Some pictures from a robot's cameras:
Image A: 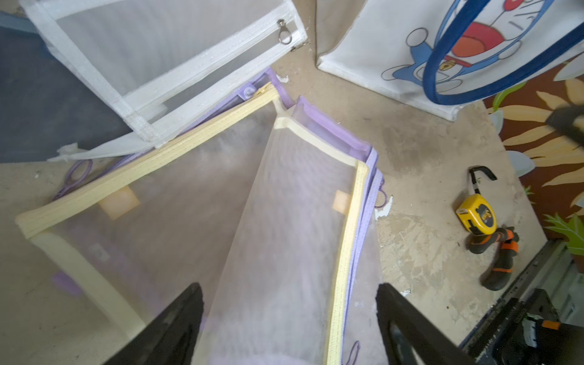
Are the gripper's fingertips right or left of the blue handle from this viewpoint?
left
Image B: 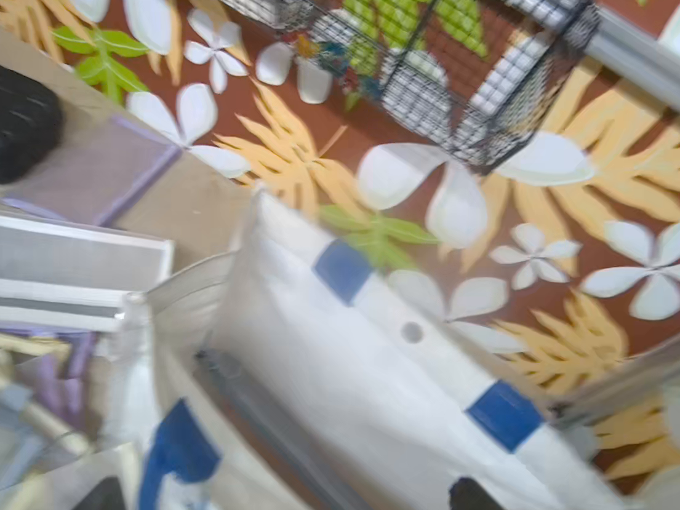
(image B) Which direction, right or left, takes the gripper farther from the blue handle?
right
